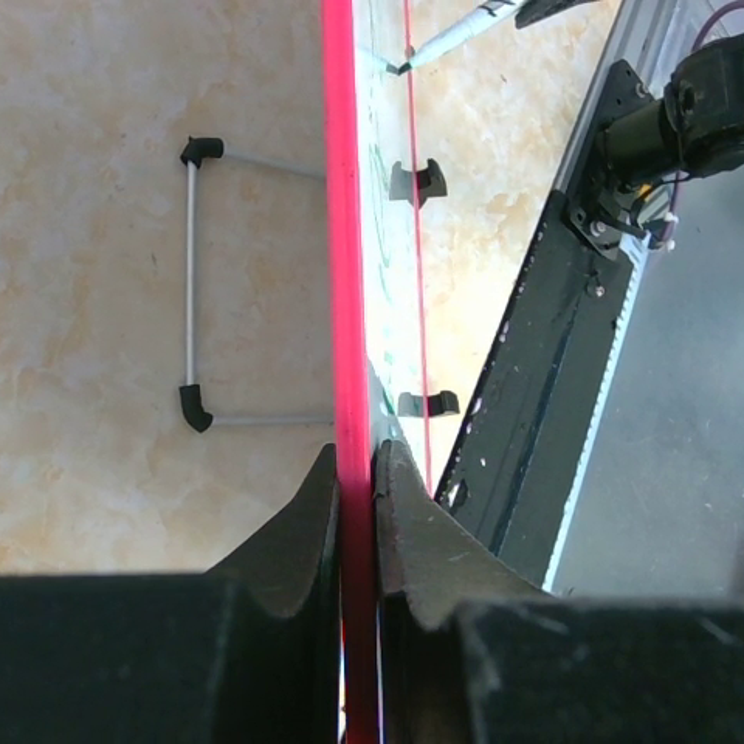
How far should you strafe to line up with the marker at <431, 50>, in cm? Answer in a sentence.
The TCP must translate sideways to align with the marker at <431, 50>, by 3.0 centimeters to the right.

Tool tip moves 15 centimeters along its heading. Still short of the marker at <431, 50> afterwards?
Yes.

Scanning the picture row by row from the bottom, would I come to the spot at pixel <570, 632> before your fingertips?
Yes.

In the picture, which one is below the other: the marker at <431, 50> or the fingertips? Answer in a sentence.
The fingertips appear below the marker at <431, 50> in the picture.

